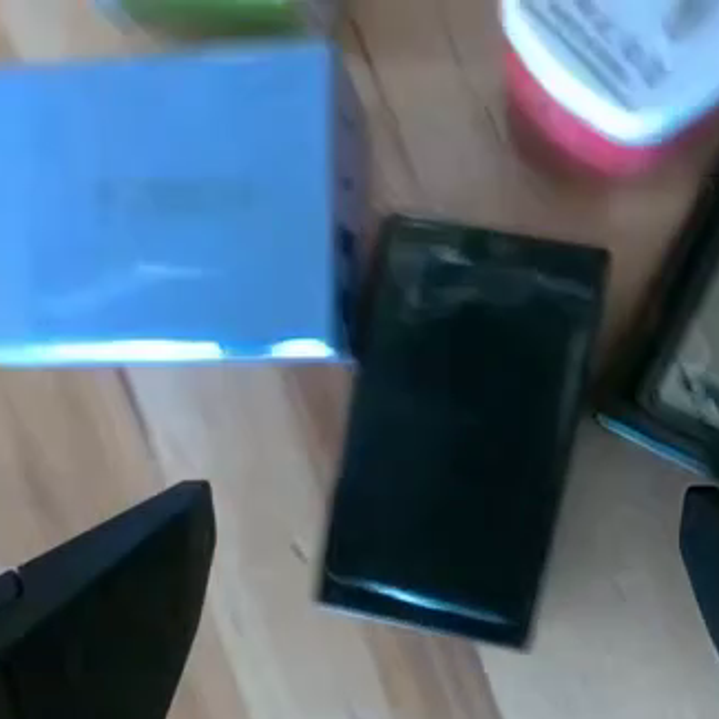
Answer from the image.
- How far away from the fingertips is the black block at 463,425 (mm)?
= 16
